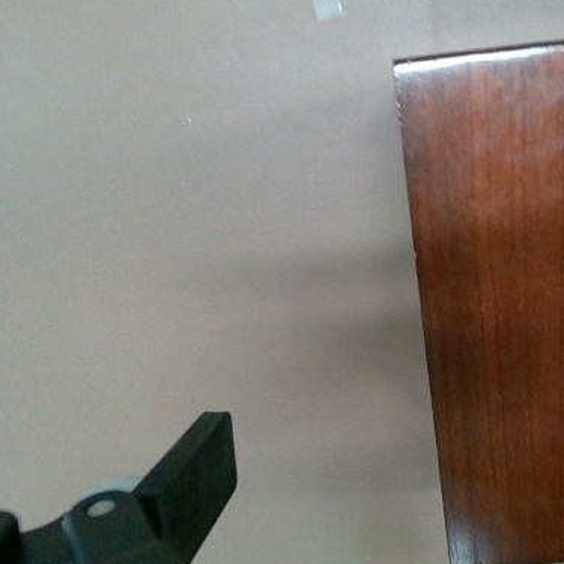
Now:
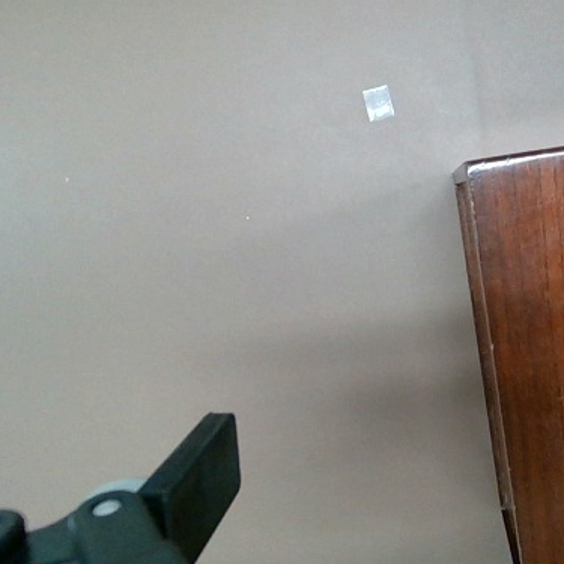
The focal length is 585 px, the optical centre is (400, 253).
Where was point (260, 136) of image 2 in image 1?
[201, 31]
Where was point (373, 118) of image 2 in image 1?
[321, 16]
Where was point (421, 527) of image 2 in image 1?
[362, 431]
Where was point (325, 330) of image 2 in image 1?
[269, 238]
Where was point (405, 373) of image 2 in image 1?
[349, 284]
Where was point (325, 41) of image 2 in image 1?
out of view
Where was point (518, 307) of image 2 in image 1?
[442, 215]
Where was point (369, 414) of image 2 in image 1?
[312, 323]
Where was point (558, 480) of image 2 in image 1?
[476, 387]
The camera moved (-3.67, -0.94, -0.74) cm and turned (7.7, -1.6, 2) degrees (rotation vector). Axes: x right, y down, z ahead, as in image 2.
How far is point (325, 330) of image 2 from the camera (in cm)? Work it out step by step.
Same point in image 1: (269, 238)
Lens distortion: small
With the camera's turn undone = (269, 238) rotated by (-7.7, 1.6, -2) degrees = (286, 321)
Shift in x = 286 − 325 = -39 px
Pixels from centre = 286 − 400 = -114 px
Depth = (focal length × move right − pixels from centre × move ahead) ÷ shift = (585 × (-3.67) − (-114) × (-0.74)) ÷ (-39) = (-2146.95 − 84.36) ÷ (-39) = -2231.31 ÷ (-39) = 57.2 cm
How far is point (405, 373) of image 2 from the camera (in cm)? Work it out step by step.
Same point in image 1: (349, 284)
Lens distortion: small
With the camera's turn undone = (349, 284) rotated by (-7.7, 1.6, -2) degrees = (367, 365)
Shift in x = 367 − 405 = -38 px
Pixels from centre = 367 − 400 = -33 px
Depth = (focal length × move right − pixels from centre × move ahead) ÷ shift = (585 × (-3.67) − (-33) × (-0.74)) ÷ (-38) = (-2146.95 − 24.42) ÷ (-38) = -2171.37 ÷ (-38) = 57.1 cm
